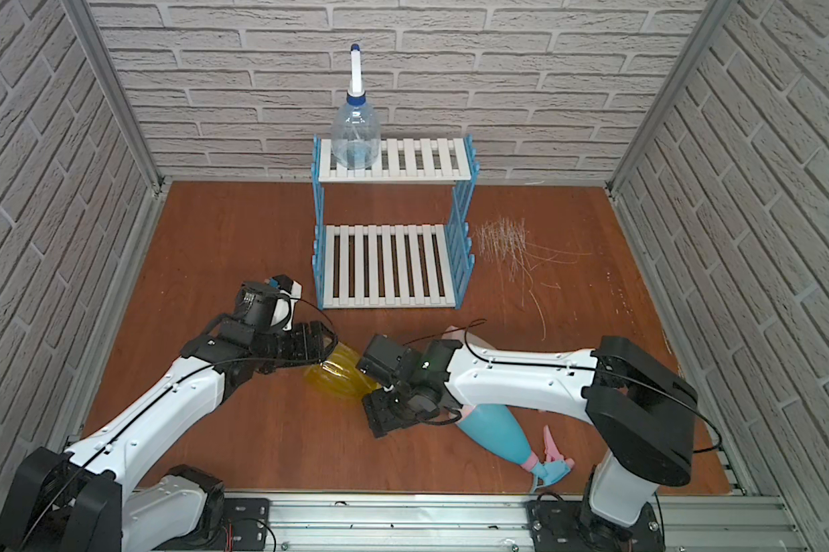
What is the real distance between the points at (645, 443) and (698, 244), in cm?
69.2
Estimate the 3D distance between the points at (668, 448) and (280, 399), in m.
0.62
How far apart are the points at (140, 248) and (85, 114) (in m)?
0.32
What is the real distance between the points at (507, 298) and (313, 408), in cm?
45.9
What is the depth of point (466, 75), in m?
1.04
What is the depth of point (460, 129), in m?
1.15
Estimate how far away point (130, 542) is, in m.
0.50
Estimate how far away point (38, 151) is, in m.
0.82
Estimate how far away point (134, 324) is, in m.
0.98
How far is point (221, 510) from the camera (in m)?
0.69
